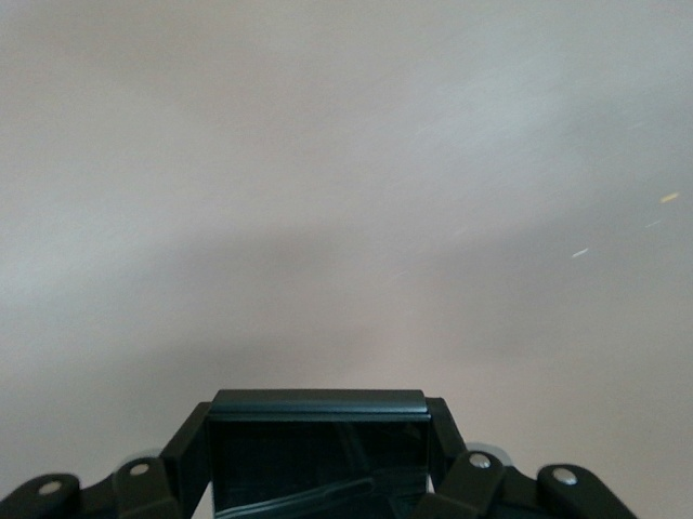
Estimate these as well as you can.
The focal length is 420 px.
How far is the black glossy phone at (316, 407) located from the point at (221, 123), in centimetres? My estimate is 24.5 centimetres.
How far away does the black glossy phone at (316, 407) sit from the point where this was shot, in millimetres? 138 millimetres, roughly.
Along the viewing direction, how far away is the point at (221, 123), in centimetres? About 31.2 centimetres from the camera.
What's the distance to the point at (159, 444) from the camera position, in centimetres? Close to 35.0 centimetres.
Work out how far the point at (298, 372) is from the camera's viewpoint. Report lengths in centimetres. Roughly 34.3 centimetres from the viewpoint.
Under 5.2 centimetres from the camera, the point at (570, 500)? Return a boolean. False
